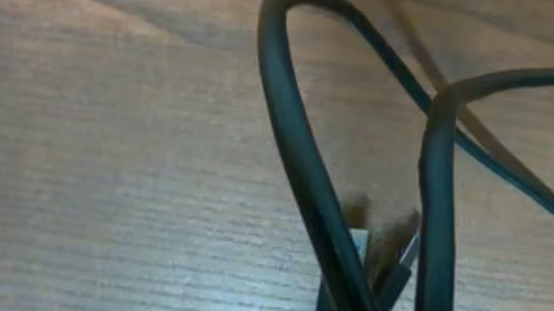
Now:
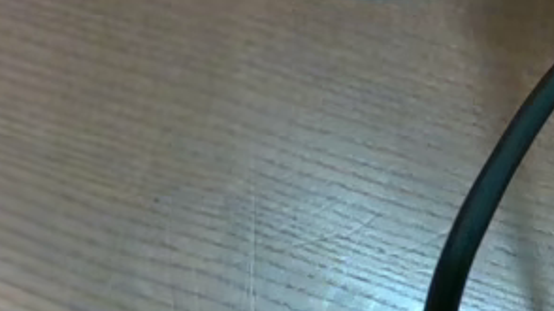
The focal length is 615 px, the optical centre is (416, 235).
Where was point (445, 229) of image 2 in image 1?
out of view
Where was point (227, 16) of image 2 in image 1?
[13, 171]
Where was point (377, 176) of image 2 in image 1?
[173, 289]
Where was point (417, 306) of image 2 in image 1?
out of view
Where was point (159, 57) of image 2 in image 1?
out of view
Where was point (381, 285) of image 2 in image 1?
out of view
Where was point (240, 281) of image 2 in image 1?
out of view
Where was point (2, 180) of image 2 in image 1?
out of view
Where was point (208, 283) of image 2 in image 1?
out of view
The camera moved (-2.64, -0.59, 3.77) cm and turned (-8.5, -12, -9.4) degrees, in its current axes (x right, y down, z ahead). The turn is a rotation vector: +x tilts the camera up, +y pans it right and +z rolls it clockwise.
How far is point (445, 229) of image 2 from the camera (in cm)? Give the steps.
Same point in image 1: out of view, so can't triangulate
Depth ≈ 19.0 cm
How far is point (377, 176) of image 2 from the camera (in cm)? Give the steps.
Same point in image 1: (173, 289)
Lens distortion: small
Without the rotation = (173, 289) rotated by (8.5, 12, 9.4) degrees = (314, 169)
Shift in x = 314 − 377 = -63 px
Pixels from centre = 314 − 416 = -102 px
Depth = (focal length × move right − pixels from centre × move ahead) / shift = (615 × (-2.64) − (-102) × 3.77) / (-63) = (-1623.6 − (-384.54)) / (-63) = -1239.06 / (-63) = 19.7 cm
